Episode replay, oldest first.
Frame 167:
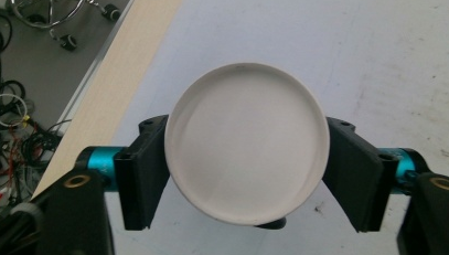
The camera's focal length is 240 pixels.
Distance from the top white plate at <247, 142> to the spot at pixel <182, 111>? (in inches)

1.1

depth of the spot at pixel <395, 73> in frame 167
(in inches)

10.5

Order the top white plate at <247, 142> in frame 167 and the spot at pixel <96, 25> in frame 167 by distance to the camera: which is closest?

top white plate at <247, 142> in frame 167

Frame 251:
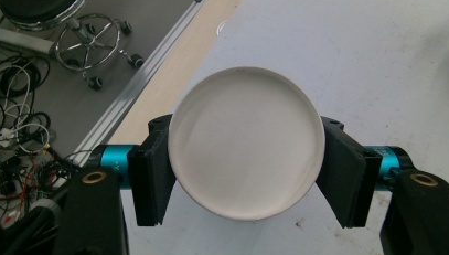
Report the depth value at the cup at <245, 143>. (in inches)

3.6

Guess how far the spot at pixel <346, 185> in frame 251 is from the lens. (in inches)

3.2

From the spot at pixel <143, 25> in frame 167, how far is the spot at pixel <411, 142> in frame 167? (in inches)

13.9

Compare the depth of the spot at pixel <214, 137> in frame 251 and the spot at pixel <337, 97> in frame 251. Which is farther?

spot at pixel <337, 97> in frame 251

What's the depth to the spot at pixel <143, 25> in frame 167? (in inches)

12.9

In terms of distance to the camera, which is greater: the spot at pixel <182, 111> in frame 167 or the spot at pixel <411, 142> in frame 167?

spot at pixel <411, 142> in frame 167

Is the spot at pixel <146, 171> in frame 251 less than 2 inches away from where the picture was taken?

no

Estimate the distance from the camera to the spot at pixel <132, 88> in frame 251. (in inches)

46.6

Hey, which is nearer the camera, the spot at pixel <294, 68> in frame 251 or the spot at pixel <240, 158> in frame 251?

spot at pixel <240, 158> in frame 251

